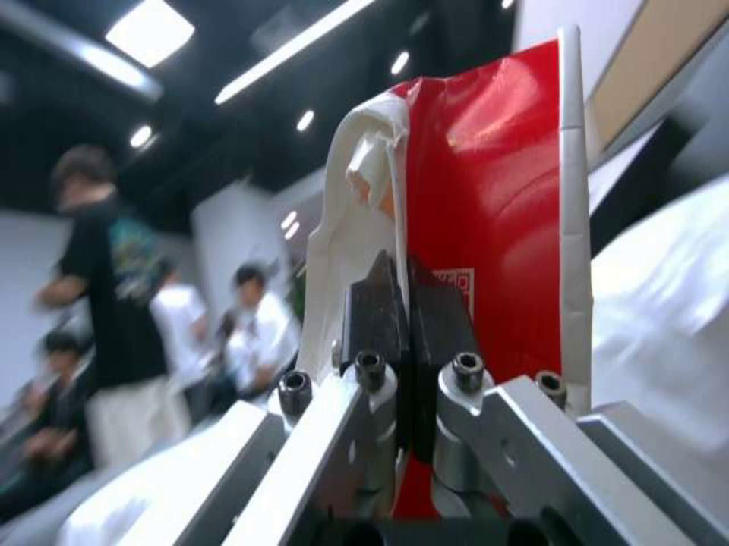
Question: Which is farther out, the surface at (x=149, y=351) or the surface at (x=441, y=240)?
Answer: the surface at (x=149, y=351)

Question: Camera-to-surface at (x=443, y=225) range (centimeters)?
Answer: 14.4 cm

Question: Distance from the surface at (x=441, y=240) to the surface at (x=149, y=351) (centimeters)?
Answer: 165.3 cm

